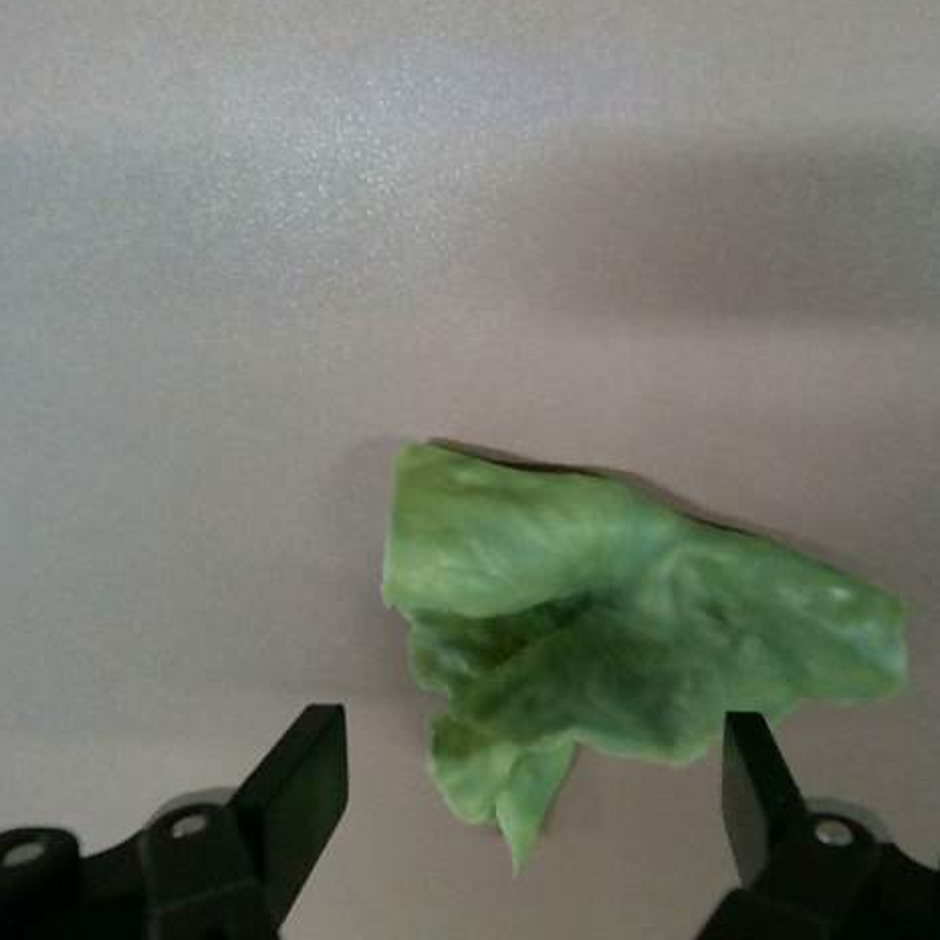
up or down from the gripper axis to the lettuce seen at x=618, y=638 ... Up.
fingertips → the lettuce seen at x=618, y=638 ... 1.2 inches.
